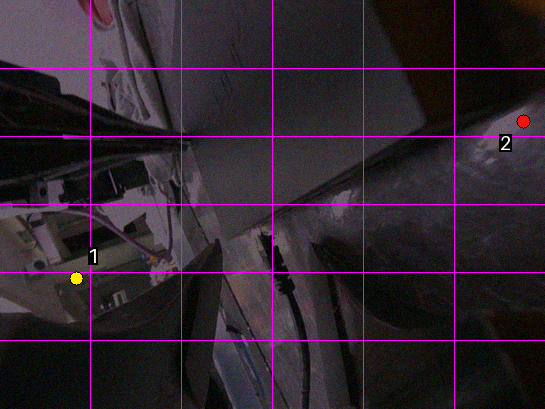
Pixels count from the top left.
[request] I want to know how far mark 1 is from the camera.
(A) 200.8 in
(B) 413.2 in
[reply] A
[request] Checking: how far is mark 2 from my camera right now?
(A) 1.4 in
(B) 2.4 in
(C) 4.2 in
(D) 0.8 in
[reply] B
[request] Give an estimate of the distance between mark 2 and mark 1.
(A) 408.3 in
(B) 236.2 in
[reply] B
